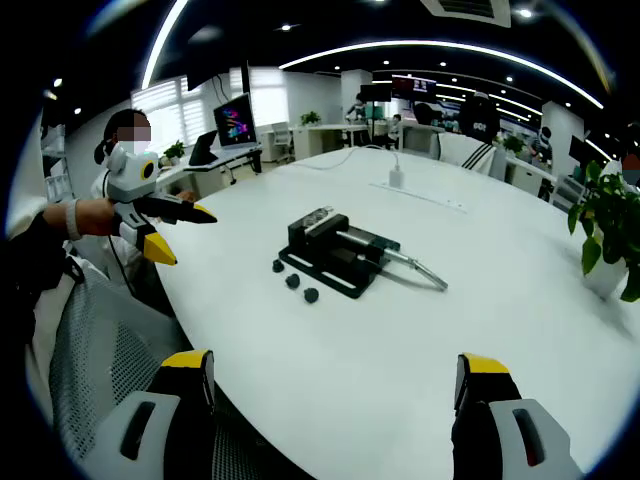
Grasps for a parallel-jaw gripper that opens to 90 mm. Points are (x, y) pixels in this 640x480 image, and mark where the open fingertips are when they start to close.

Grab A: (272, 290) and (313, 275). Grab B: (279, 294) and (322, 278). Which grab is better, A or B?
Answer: A

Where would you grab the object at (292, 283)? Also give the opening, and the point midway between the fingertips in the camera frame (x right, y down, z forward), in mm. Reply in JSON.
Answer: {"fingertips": [[284, 288], [303, 278]], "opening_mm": 30, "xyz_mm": [-49, 39, 281]}

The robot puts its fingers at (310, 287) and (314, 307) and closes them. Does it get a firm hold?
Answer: Yes

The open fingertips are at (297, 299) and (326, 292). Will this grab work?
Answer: Yes

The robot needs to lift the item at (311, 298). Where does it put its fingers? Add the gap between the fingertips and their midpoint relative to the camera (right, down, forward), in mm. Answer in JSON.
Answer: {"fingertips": [[297, 297], [327, 296]], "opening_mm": 38, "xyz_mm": [-22, 53, 261]}

